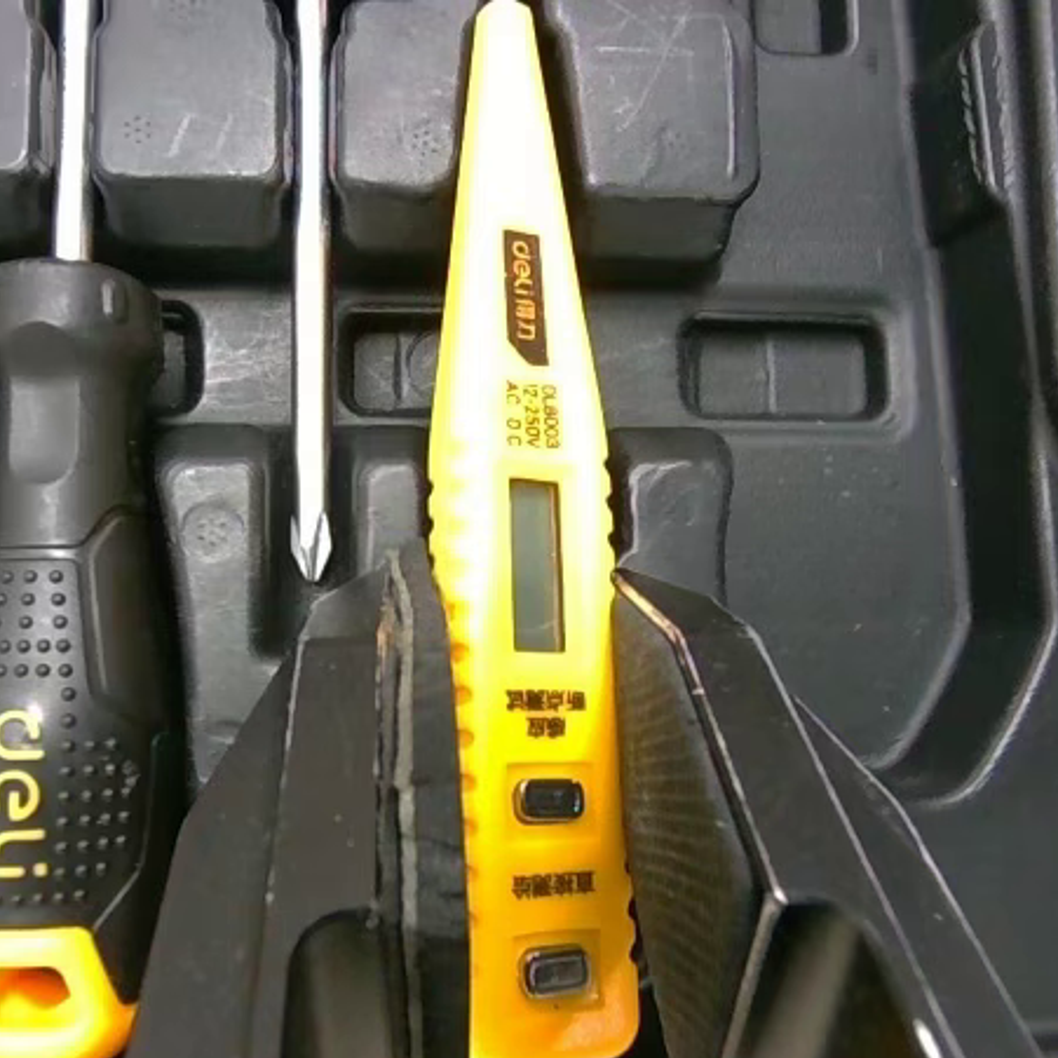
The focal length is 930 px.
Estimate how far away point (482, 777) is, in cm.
8.4
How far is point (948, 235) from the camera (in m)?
0.12
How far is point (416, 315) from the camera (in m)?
0.12
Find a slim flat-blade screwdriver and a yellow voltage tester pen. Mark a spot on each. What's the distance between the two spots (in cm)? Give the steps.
Slim flat-blade screwdriver: at (317, 482), depth ≈ 10.9 cm
Yellow voltage tester pen: at (521, 521), depth ≈ 9.2 cm
Gap in the image plane ≈ 2.3 cm
Depth gap = 10.9 - 9.2 = 1.7 cm
Straight-line distance = √(gap in the image plane² + depth gap²) = √(2.3² + 1.7²) = 2.9 cm
